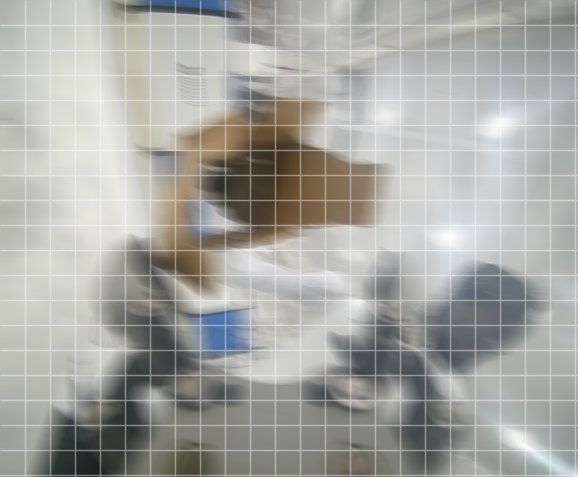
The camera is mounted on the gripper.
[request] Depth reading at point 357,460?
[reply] Roughly 45 millimeters
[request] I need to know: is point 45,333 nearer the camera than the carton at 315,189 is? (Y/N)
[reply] N
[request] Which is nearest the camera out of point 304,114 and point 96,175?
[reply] Point 304,114
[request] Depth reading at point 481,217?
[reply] Roughly 3316 millimeters
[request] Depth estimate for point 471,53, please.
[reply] Roughly 3018 millimeters
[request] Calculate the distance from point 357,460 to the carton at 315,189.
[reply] Roughly 128 millimeters
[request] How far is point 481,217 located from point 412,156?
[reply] Roughly 1633 millimeters
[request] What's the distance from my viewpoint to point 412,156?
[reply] Roughly 4066 millimeters
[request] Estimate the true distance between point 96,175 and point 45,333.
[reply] Roughly 300 millimeters
